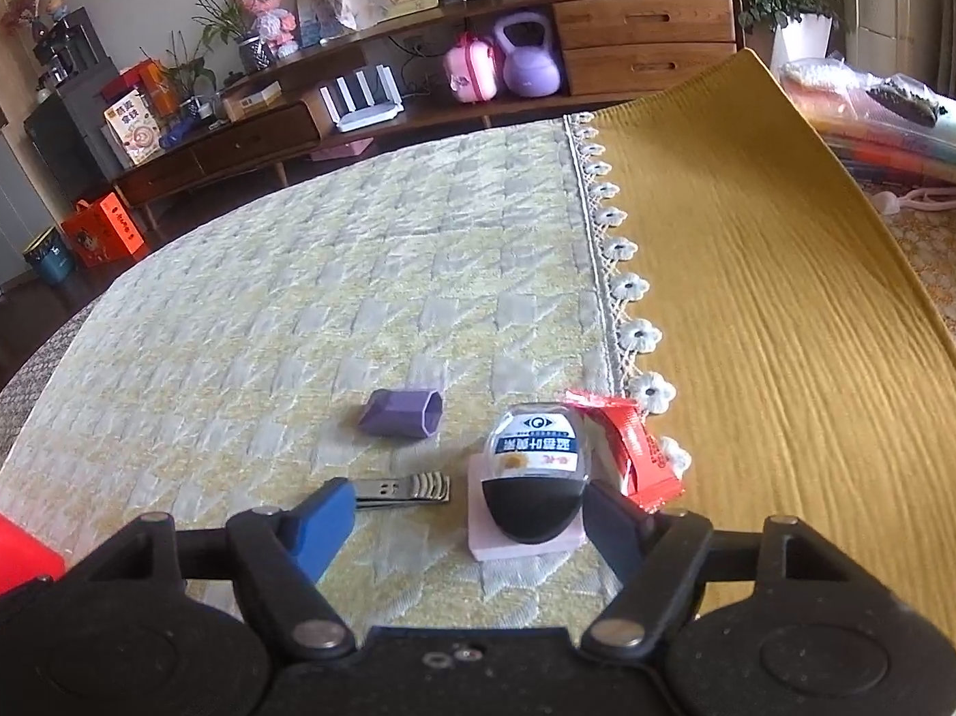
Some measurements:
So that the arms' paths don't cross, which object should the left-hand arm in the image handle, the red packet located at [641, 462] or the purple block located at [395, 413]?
The purple block.
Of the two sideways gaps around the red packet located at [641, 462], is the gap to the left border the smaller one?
No.
